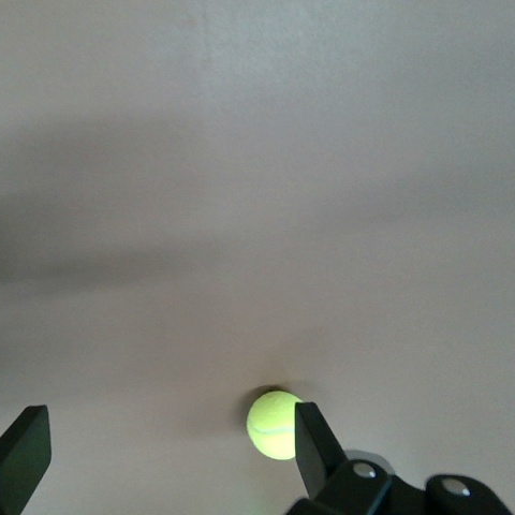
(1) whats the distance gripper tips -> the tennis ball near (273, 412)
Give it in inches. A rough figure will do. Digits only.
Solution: 11
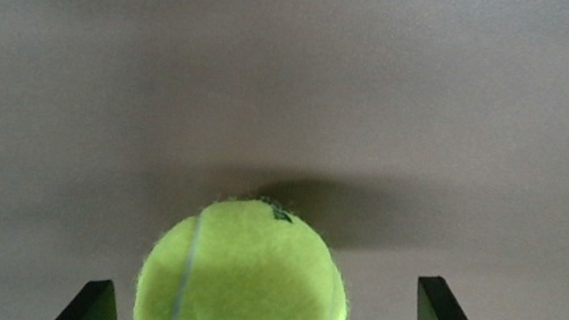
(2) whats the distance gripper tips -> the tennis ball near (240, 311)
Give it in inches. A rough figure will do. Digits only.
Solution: 1
